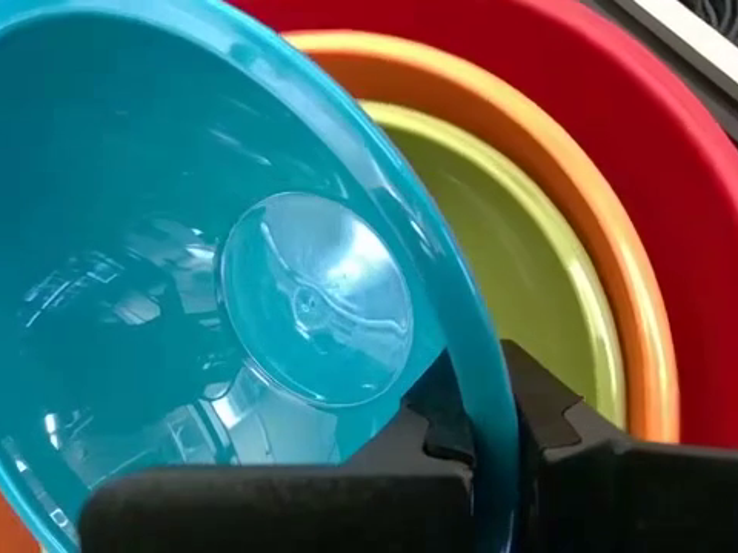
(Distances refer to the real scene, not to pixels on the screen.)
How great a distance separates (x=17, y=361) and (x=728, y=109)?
276 mm

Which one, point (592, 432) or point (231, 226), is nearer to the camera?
point (592, 432)

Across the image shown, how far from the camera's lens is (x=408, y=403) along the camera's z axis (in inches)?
2.94

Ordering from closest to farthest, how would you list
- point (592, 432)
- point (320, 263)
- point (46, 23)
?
point (592, 432), point (46, 23), point (320, 263)

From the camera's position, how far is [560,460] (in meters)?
0.057

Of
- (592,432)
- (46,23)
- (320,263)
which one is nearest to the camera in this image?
(592,432)

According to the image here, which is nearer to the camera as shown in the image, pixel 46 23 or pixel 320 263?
pixel 46 23

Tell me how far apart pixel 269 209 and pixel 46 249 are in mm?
66

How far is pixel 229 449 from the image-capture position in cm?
15.2

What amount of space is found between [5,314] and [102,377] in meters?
0.031

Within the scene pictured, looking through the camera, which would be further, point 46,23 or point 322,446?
point 322,446

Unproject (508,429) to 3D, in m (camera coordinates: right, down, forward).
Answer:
(0.020, 0.022, 0.071)

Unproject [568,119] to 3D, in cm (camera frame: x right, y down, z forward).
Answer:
(5.7, -4.5, 13.9)

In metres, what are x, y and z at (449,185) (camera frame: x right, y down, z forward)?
(0.025, -0.029, 0.155)

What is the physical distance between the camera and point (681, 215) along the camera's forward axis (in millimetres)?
116

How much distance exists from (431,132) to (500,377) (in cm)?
9.8

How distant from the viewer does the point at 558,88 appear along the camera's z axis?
137mm

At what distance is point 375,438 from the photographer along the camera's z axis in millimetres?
65

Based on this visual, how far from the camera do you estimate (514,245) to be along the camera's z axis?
14.2cm

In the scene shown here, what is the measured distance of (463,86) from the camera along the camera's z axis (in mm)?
141

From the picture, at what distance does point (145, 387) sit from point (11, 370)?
36mm

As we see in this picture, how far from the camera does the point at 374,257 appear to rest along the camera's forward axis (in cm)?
13.0

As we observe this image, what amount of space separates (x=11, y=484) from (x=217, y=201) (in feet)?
0.321
